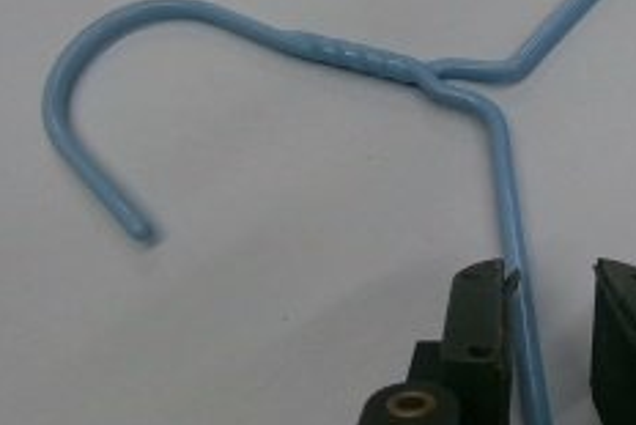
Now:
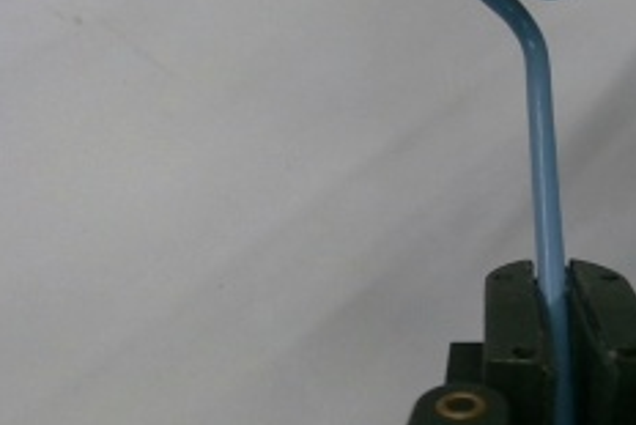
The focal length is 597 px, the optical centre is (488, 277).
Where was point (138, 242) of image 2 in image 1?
[167, 249]
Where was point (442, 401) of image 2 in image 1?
on the gripper
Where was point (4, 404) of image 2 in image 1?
out of view
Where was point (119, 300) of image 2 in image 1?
[143, 329]
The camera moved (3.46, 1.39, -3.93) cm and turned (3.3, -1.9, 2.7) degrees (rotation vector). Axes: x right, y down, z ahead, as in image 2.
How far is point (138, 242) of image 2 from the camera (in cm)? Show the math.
In image 1: (167, 249)
Lens distortion: small
With the camera's turn undone = (167, 249) rotated by (-3.3, 1.9, -2.7) degrees = (192, 298)
Shift in y = 298 − 242 = 56 px
Pixels from centre = 298 − 277 = 21 px
Depth = (focal length × move down − pixels from centre × move ahead) ÷ shift = (597 × 1.39 − 21 × (-3.93)) ÷ 56 = (829.83 − (-82.53)) ÷ 56 = 912.36 ÷ 56 = 16.3 cm
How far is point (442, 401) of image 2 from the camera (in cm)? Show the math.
In image 1: it moves with the camera, so can't triangulate
Estimated depth ≈ 7.4 cm
